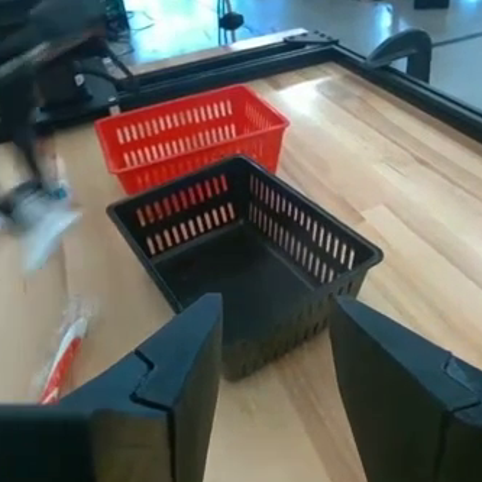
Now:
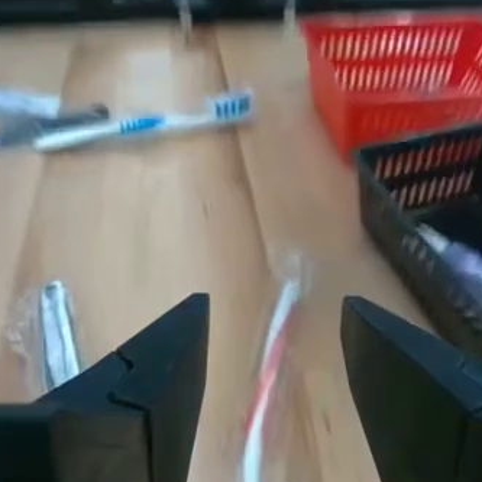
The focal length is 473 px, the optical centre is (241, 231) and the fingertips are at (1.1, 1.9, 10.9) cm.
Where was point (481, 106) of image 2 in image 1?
[224, 151]
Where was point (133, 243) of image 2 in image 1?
out of view
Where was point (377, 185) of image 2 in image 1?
[128, 233]
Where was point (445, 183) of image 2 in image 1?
[211, 215]
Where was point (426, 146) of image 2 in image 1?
[176, 192]
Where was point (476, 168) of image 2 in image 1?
[231, 198]
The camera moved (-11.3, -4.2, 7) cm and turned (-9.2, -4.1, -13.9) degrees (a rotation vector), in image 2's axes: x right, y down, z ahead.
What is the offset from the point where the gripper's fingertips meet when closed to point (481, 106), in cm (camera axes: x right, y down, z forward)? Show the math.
In image 1: (224, 151)
Lens distortion: small
Corrected for the turn = (224, 151) rotated by (9.2, 4.1, 13.9) degrees = (288, 73)
Disparity in x = 288 - 481 = -193 px
Pixels from centre = 288 - 241 = 47 px
Depth = (focal length × move right - pixels from centre × move ahead) / disparity = (473 × (-11.3) - 47 × 7) / (-193) = (-5344.9 - 329) / (-193) = -5673.9 / (-193) = 29.4 cm
Right of the camera ≈ 15.1 cm
Down from the camera ≈ -7.9 cm
Offset = (right, down, depth) - fingertips = (15.1, -7.9, 29.4) - (1.1, 1.9, 10.9) = (14.0, -9.8, 18.5) cm
Is that point where the fingertips would close? no
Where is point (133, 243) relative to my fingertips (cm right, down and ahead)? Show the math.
In image 1: out of view, so can't triangulate
Estimated depth ≈ 27.2 cm
Right of the camera = (x - centre x) × depth / focal length = (133 - 241) × 27.2 / 473 = -6.2 cm
Down from the camera = (y - centre y) × depth / focal length = (243 - 231) × 27.2 / 473 = 0.7 cm
Offset = (right, down, depth) - fingertips = (-6.2, 0.7, 27.2) - (1.1, 1.9, 10.9) = (-7.3, -1.2, 16.3) cm
Is that point where the fingertips would close? no
